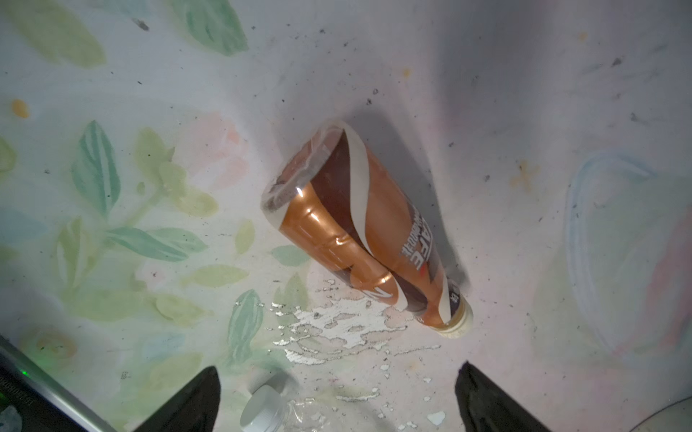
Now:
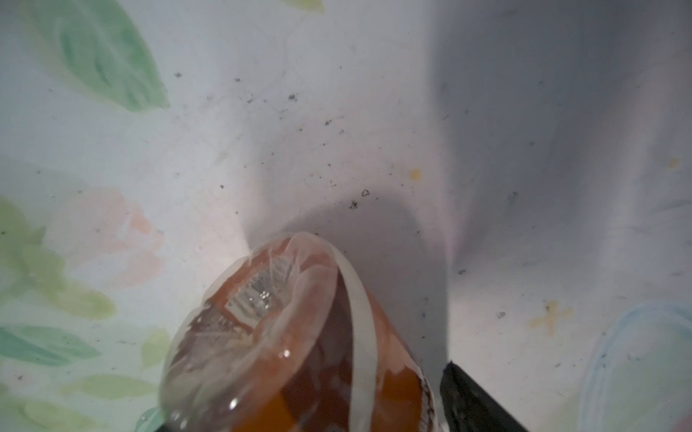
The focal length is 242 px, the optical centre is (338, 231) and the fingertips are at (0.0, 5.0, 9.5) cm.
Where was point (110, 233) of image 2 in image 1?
[214, 146]
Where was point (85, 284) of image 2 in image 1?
[198, 189]
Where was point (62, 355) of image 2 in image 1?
[182, 251]
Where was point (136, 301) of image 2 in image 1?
[231, 198]
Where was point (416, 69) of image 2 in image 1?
out of view
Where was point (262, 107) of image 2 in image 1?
[304, 40]
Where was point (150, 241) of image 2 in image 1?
[240, 149]
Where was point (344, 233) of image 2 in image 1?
[365, 124]
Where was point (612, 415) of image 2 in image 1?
[596, 265]
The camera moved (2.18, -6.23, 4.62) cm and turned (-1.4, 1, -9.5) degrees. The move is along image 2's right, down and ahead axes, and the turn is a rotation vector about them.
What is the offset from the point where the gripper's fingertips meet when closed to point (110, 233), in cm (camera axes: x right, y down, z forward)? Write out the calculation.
Same point in image 1: (214, 146)
Lens distortion: small
Without the rotation = (214, 146) rotated by (1.4, -1, 9.5) degrees = (224, 118)
Disparity in y = 118 − 233 = -115 px
Pixels from centre = 118 − 231 = -113 px
Depth = (focal length × move down − pixels from centre × move ahead) / disparity = (242 × (-6.23) − (-113) × 4.62) / (-115) = (-1507.66 − (-522.06)) / (-115) = -985.6 / (-115) = 8.6 cm
Right of the camera = (x − centre x) × depth / focal length = (110 − 338) × 8.6 / 242 = -8.1 cm
Down from the camera = (y − centre y) × depth / focal length = (233 − 231) × 8.6 / 242 = 0.1 cm
Offset = (right, down, depth) − fingertips = (-8.1, 0.1, 8.6) − (0.0, 5.0, 9.5) = (-8.1, -4.9, -0.9) cm
If I closed now, would that point be between the fingertips? no
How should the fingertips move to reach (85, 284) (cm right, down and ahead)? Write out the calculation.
Same point in image 1: (198, 189)
Lens distortion: small
Without the rotation = (198, 189) rotated by (1.4, -1, 9.5) degrees = (201, 159)
Disparity in y = 159 − 284 = -125 px
Pixels from centre = 159 − 231 = -72 px
Depth = (focal length × move down − pixels from centre × move ahead) / disparity = (242 × (-6.23) − (-72) × 4.62) / (-125) = (-1507.66 − (-332.64)) / (-125) = -1175.02 / (-125) = 9.4 cm
Right of the camera ≈ -9.9 cm
Down from the camera ≈ 1.9 cm
Offset = (right, down, depth) − fingertips = (-9.9, 1.9, 9.4) − (0.0, 5.0, 9.5) = (-9.9, -3.1, -0.1) cm
If I closed now, would that point be between the fingertips? no
